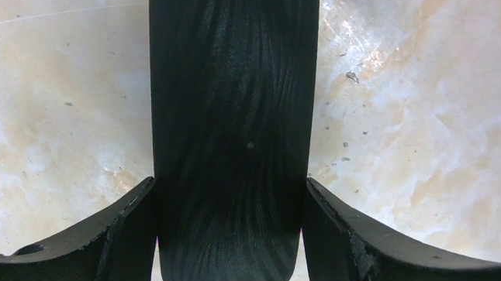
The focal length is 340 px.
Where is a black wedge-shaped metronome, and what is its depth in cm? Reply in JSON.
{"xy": [235, 4], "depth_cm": 10.6}
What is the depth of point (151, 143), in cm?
15.9
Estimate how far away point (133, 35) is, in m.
0.142
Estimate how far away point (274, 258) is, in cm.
13.4
